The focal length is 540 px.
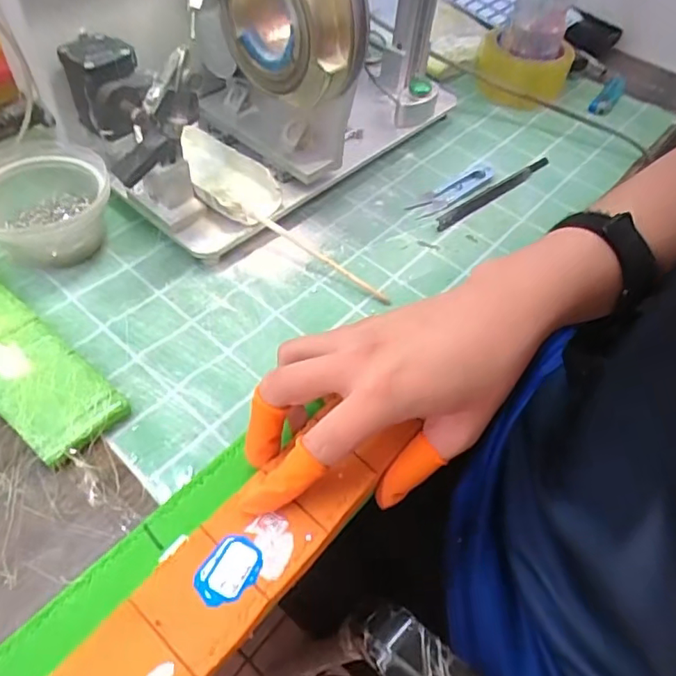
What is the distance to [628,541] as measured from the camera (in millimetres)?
280

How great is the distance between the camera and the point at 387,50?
54.6 cm

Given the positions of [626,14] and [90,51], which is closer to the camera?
[90,51]

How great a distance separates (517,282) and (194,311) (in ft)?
0.747

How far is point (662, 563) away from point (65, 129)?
51.9 centimetres

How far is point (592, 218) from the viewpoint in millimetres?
334

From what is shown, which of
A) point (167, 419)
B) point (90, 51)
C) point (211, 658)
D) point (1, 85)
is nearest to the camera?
point (211, 658)

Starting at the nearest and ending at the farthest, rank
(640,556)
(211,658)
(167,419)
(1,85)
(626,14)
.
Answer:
1. (211,658)
2. (640,556)
3. (167,419)
4. (1,85)
5. (626,14)

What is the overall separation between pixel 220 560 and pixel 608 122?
0.606 m

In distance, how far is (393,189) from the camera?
19.62 inches

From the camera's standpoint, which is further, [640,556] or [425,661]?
[425,661]

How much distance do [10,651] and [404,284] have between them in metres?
0.328

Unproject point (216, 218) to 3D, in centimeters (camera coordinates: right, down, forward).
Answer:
(-9.5, -9.3, 42.4)

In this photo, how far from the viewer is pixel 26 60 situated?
16.69 inches

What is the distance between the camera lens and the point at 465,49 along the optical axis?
2.050 feet

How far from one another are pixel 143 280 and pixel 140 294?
0.014 meters

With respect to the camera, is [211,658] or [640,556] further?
[640,556]

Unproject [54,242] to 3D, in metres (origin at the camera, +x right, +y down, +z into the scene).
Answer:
(-0.204, -0.069, 0.391)

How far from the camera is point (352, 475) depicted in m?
0.305

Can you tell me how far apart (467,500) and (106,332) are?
290 mm

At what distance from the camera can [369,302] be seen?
415mm

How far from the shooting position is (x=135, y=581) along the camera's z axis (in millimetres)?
274

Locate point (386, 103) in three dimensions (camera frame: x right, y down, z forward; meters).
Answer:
(0.048, -0.232, 0.539)
